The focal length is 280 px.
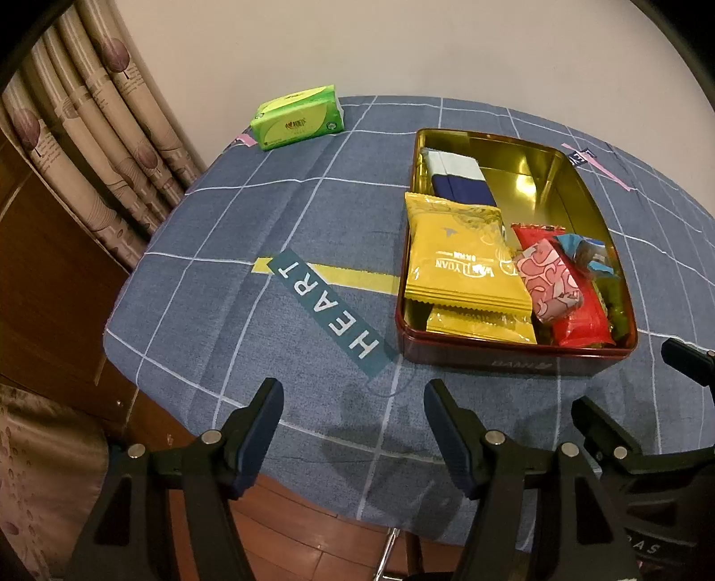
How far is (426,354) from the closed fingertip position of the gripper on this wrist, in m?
0.056

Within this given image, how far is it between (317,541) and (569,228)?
0.833 meters

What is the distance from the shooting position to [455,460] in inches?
2.89

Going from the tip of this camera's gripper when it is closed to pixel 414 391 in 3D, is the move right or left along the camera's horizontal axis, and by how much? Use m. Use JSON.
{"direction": "right", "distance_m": 0.042}

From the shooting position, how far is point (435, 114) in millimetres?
350

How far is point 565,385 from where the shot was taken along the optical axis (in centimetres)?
15.2

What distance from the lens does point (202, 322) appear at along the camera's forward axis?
9.18 inches

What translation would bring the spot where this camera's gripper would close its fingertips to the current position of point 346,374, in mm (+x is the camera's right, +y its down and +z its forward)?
(-4, 12, 59)

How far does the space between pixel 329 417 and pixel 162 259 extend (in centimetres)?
29.9

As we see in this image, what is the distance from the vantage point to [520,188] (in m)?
0.244

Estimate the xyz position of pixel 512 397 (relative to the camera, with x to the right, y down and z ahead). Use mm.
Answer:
(110, 61, 158)

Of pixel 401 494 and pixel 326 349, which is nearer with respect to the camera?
pixel 401 494

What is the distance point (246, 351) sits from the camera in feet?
0.687

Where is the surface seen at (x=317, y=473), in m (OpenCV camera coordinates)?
(-0.024, 0.110, 0.160)

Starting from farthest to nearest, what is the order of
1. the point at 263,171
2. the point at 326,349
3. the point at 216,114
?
the point at 216,114, the point at 263,171, the point at 326,349

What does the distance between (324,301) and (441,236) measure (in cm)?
11.1

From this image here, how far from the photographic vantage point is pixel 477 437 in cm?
7.3

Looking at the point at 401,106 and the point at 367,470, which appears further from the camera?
the point at 401,106

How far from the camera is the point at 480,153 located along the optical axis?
9.90 inches

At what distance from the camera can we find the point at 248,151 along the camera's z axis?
1.271ft

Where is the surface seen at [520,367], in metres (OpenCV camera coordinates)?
(0.111, 0.039, 0.154)

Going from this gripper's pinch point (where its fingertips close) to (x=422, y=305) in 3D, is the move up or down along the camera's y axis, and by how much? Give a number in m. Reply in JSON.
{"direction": "up", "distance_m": 0.036}

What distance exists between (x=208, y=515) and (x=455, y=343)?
0.446 ft

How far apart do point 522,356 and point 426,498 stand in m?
0.106

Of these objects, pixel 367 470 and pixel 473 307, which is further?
pixel 367 470

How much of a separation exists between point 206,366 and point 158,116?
2.633 feet

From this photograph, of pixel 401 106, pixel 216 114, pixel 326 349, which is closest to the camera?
pixel 326 349
